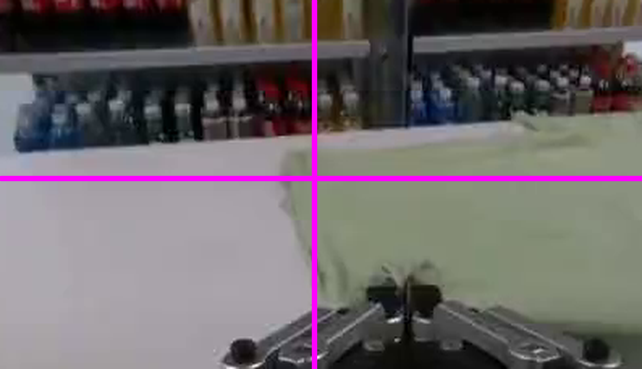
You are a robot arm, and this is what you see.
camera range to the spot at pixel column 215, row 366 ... 360 millimeters
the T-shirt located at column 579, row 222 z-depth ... 491 millimeters
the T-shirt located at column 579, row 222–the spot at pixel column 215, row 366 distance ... 351 millimeters
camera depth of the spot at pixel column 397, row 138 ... 667 millimeters
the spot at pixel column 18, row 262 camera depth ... 464 millimeters
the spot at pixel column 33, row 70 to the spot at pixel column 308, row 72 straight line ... 673 millimeters
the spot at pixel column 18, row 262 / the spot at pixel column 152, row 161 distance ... 191 millimeters
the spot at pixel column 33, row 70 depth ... 1247 millimeters
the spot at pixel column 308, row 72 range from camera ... 1526 millimeters
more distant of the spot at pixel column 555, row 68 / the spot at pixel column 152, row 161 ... the spot at pixel column 555, row 68
